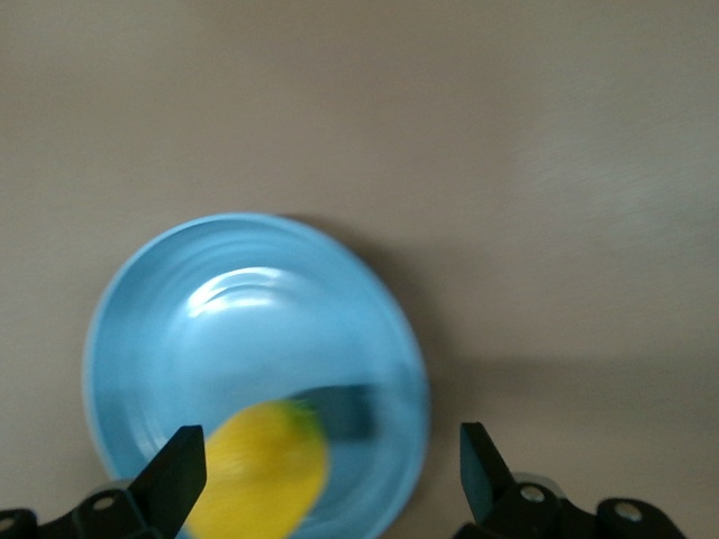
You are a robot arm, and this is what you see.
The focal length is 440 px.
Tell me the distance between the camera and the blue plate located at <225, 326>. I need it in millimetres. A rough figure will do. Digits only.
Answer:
249
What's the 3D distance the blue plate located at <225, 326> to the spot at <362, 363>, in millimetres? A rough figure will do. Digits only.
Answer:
83
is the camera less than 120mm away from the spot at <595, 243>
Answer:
Nope.
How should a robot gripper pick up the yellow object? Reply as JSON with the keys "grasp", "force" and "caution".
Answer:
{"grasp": "close the fingers on opposite sides of its rounded body", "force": "gentle but firm enough to stop it rolling or slipping", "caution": "avoid pushing down on or tipping the dish beneath it"}
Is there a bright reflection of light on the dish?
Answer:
Yes, there is a bright white reflection on its glossy surface.
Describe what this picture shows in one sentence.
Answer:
A yellow lemon-like fruit sits on a round, shiny blue plate on a plain beige-grey surface, with two black gripper fingers reaching in from the bottom of the view.
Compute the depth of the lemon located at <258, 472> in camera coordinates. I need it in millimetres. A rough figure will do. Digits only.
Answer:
190
